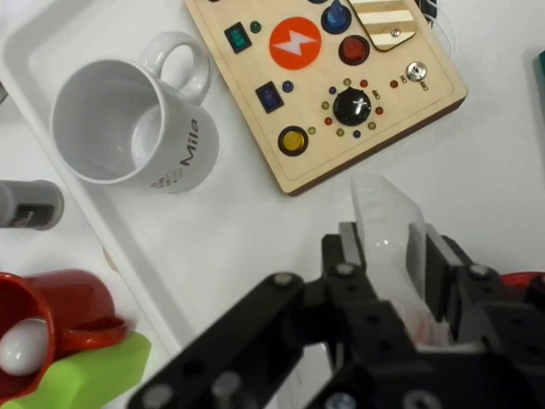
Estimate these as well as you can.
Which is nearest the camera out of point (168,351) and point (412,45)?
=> It's point (412,45).
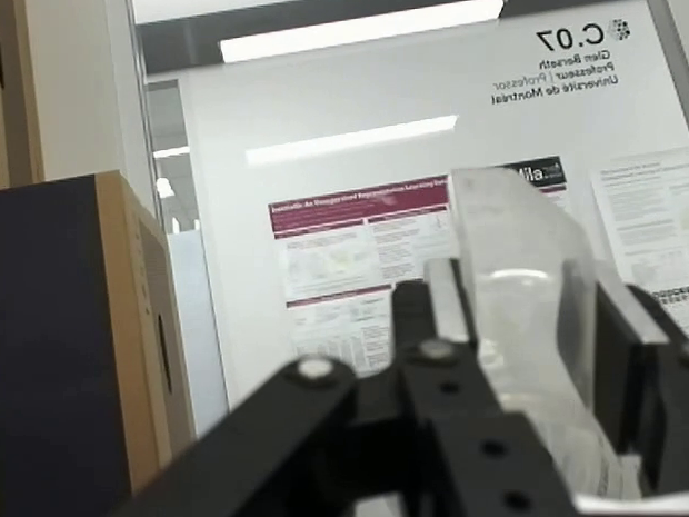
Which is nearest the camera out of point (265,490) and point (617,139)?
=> It's point (265,490).
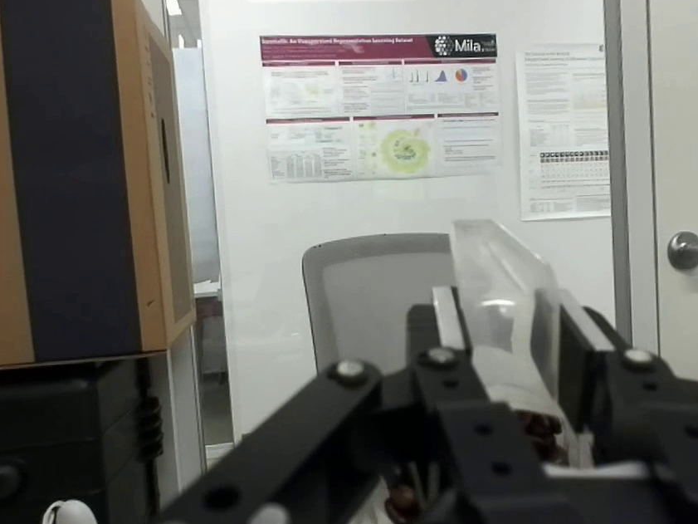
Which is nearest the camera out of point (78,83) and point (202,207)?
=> It's point (78,83).
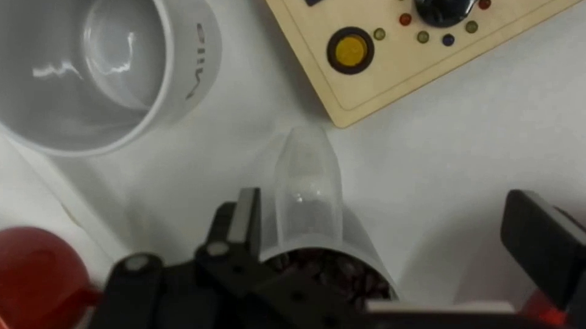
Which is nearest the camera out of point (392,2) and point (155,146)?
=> It's point (392,2).
